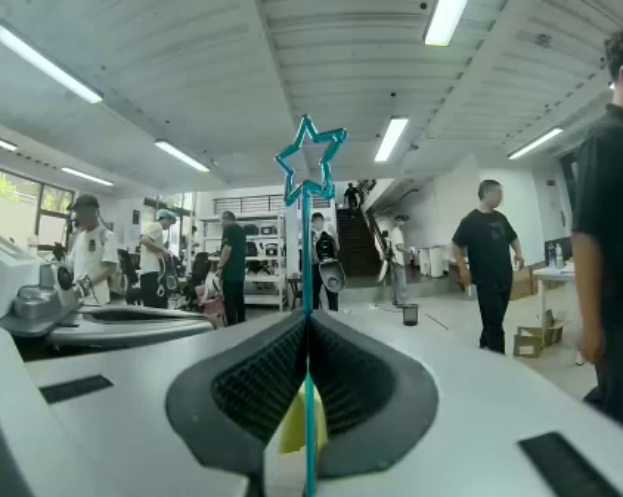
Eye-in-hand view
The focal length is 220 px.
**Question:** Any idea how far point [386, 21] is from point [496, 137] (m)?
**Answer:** 3.649 m.

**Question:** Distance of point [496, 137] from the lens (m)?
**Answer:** 3.241 m.

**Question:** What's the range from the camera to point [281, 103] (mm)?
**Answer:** 2144 mm.

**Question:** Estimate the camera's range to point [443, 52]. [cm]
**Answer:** 147.4 cm.

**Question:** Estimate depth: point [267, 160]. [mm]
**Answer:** 4117 mm.

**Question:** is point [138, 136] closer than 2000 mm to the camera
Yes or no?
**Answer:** No.

